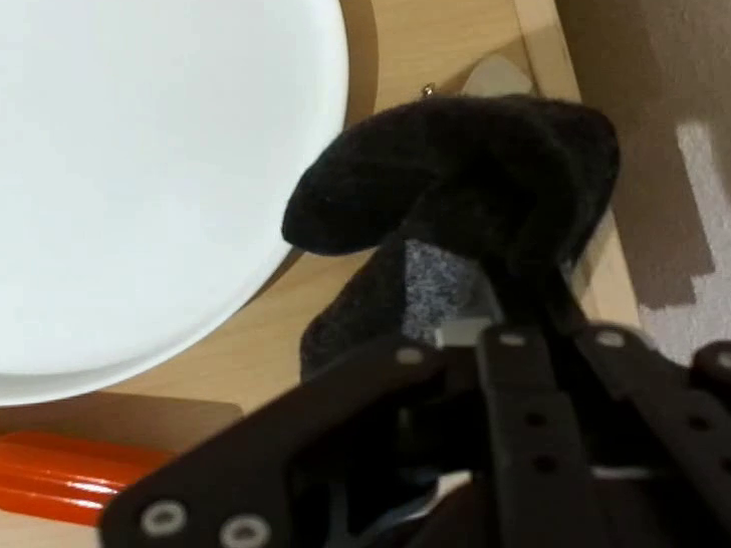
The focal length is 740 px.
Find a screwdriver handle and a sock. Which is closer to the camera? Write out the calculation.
Screwdriver handle: at (52, 472), depth ≈ 25.9 cm
Sock: at (473, 179), depth ≈ 15.7 cm
Comparison: 15.7 < 25.9
Closer to the camera: sock
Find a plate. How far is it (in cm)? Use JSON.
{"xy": [52, 109], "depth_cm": 30.5}
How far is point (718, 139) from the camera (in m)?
0.420
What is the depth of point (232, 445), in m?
0.097
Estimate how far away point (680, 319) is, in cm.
50.4
